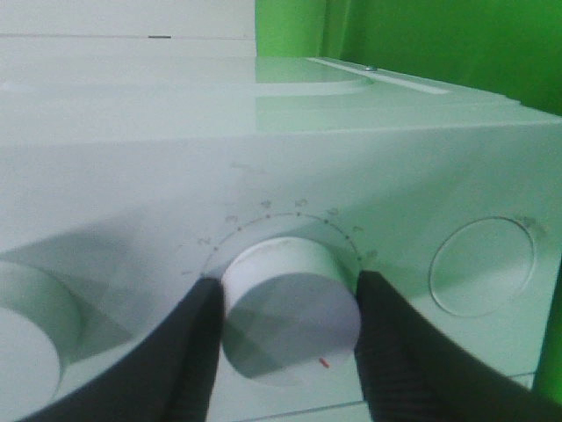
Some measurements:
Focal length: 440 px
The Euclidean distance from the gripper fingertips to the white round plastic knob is 1.5 centimeters.
